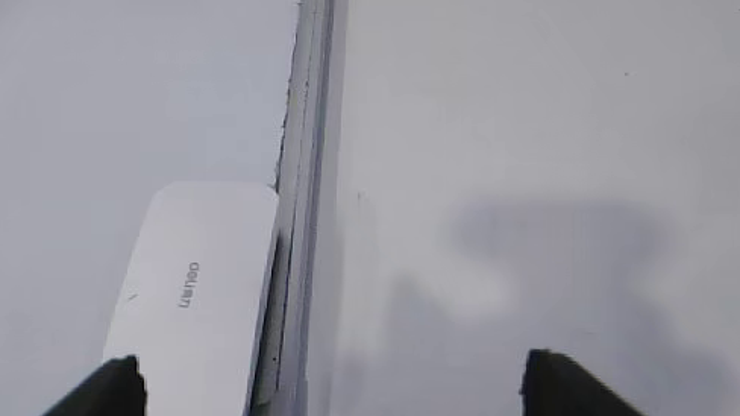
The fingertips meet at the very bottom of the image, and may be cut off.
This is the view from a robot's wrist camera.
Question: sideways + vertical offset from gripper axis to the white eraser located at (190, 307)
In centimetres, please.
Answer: Go 5.6 cm to the left and 8.2 cm down.

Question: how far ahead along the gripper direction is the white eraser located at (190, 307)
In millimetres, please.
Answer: 179 mm more.

